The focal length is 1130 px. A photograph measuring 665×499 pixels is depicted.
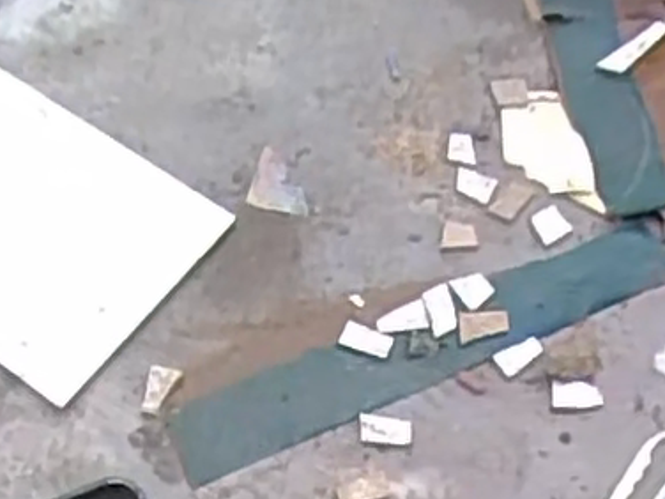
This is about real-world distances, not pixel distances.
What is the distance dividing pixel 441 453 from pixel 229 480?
230 millimetres

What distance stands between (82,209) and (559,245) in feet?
1.818

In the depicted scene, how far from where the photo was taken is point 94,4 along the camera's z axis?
1410 millimetres

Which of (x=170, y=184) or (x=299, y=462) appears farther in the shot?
(x=170, y=184)

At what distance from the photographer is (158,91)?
4.519ft

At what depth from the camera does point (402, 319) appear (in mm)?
1275

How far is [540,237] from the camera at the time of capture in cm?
133.0

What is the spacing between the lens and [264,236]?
132.0 cm

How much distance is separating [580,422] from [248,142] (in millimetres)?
497

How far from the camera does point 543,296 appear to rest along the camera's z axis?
1.295 meters

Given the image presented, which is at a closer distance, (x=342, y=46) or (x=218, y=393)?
(x=218, y=393)

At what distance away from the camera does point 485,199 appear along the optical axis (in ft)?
4.415

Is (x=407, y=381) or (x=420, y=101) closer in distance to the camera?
(x=407, y=381)

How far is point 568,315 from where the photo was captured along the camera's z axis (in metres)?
1.297

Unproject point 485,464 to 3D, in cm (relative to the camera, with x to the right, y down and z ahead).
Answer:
(16.3, 23.0, 121.7)

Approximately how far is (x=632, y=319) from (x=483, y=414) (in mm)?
205

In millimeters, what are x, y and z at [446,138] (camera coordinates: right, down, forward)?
(136, -132, 1383)

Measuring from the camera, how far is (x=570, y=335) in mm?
1280

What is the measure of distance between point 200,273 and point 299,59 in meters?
0.303

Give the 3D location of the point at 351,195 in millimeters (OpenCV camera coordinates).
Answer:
(21, -63, 1345)

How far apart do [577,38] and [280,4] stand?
0.369 metres
